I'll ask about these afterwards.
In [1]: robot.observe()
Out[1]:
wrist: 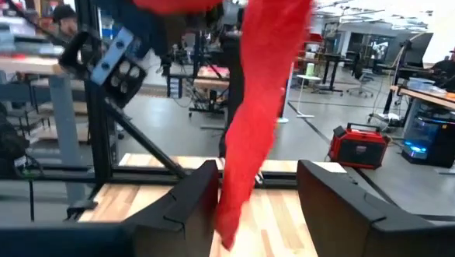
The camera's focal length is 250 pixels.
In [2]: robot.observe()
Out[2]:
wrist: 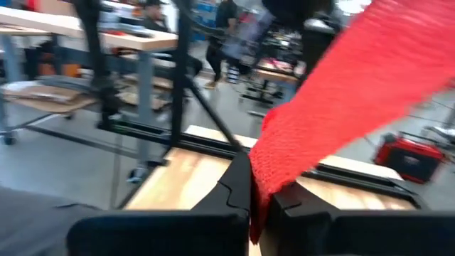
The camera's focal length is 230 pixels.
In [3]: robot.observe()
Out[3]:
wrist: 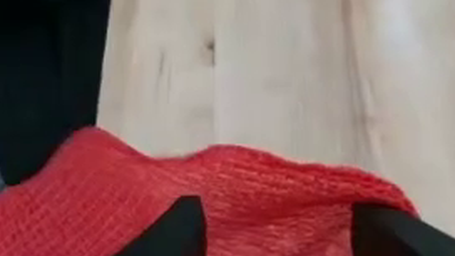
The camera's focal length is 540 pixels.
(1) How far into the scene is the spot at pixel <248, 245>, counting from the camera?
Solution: Roughly 0.12 m.
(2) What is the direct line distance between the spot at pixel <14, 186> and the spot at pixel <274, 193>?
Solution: Roughly 0.07 m.
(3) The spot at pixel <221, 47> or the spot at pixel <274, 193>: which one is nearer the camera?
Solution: The spot at pixel <274, 193>.
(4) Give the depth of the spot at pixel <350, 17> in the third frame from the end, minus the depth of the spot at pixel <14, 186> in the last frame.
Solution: 4.25 m.
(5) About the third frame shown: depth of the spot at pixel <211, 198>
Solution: Roughly 0.12 m.
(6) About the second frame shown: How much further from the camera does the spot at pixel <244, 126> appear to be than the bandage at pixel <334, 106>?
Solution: Roughly 2.70 m.
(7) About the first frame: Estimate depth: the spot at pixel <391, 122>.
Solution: Roughly 3.64 m.
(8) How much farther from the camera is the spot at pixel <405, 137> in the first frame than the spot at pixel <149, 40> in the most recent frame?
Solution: 2.62 m.
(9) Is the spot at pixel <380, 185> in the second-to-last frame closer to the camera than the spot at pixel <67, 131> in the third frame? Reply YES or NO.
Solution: NO.
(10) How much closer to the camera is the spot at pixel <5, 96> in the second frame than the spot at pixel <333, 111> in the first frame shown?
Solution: 2.59 m.
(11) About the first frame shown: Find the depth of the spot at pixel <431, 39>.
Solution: Roughly 3.34 m.
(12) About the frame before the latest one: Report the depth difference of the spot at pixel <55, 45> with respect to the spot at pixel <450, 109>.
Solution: Roughly -1.57 m.
